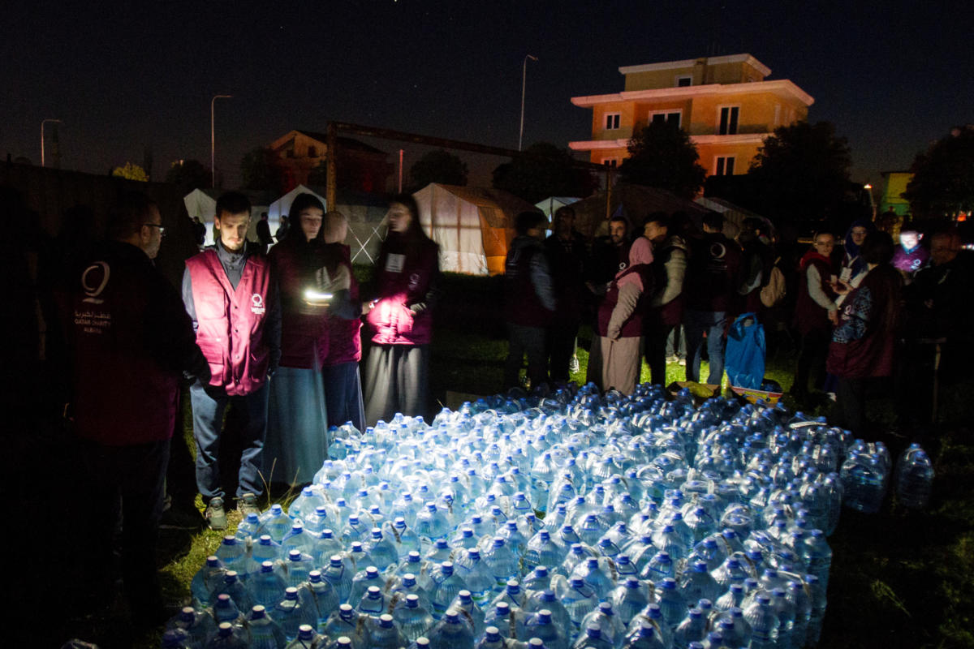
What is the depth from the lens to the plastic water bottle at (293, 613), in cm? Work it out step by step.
Edges: (286, 588), (314, 627)
True span across the line of sight ~ 19.1 cm
Apparent span = sqrt((314 - 286)**2 + (627 - 588)**2) = 48 px
Focal length ~ 630 px
Distance = focal length * true span / apparent span = 630 * 19.1 / 48 = 250.7 cm
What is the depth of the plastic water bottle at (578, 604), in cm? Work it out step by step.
Edges: (568, 580), (595, 607)
True span across the line of sight ~ 16.7 cm
Apparent span = sqrt((595 - 568)**2 + (607 - 580)**2) = 38 px
Distance = focal length * true span / apparent span = 630 * 16.7 / 38 = 276.9 cm
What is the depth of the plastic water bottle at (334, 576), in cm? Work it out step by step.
Edges: (335, 554), (340, 603)
True span across the line of sight ~ 21.7 cm
Apparent span = sqrt((340 - 335)**2 + (603 - 554)**2) = 49 px
Distance = focal length * true span / apparent span = 630 * 21.7 / 49 = 279.0 cm
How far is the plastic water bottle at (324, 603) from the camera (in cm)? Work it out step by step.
Edges: (311, 571), (325, 624)
True span across the line of sight ~ 23.3 cm
Apparent span = sqrt((325 - 311)**2 + (624 - 571)**2) = 55 px
Distance = focal length * true span / apparent span = 630 * 23.3 / 55 = 266.9 cm
